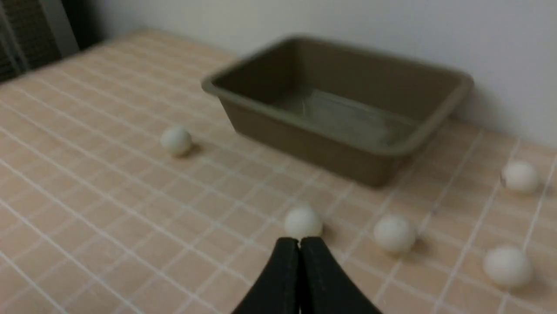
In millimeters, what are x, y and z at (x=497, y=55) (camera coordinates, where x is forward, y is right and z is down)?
(516, 274, -141)

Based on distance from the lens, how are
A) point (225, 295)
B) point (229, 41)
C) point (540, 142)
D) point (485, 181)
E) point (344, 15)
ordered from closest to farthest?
point (225, 295) < point (485, 181) < point (540, 142) < point (344, 15) < point (229, 41)

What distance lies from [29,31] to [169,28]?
351mm

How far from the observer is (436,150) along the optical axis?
21.00 inches

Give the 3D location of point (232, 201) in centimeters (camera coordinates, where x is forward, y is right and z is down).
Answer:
(47.2, -6.5, 4.5)

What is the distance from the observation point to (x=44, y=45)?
0.99 metres

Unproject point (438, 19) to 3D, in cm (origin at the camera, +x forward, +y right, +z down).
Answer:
(53.7, 20.5, -19.6)

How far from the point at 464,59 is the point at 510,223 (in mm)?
238

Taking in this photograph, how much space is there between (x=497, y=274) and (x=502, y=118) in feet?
0.94

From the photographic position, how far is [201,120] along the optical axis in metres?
0.62

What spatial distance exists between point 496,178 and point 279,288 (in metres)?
0.47

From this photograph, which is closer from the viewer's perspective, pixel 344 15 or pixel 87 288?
pixel 87 288

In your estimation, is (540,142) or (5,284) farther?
(540,142)

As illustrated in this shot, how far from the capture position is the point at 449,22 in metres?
0.53

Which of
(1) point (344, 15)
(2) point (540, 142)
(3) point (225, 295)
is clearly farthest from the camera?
(1) point (344, 15)

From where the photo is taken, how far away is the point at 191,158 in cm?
54.2

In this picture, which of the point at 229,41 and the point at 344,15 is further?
the point at 229,41

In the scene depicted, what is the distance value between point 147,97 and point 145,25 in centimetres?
36.7

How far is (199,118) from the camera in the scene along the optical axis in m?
0.62

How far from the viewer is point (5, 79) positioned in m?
0.94

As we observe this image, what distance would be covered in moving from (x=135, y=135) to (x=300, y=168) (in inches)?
10.40

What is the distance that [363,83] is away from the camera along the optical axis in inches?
24.42

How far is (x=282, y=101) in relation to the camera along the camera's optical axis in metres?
0.64
